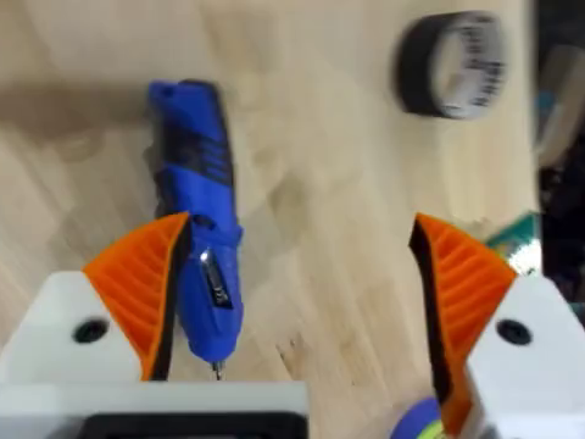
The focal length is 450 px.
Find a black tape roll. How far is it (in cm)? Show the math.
Pixel: (471, 26)
Endpoints: (395, 64), (503, 64)
Apparent size = 503 - 395 = 108 px
Physical size ~ 9.4 cm
Depth = focal length * physical size / apparent size = 450 * 9.4 / 108 = 39.2 cm
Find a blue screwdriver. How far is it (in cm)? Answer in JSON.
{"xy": [194, 178], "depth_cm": 28.7}
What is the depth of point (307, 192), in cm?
37.7
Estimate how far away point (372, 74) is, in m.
0.375
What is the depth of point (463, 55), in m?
0.382
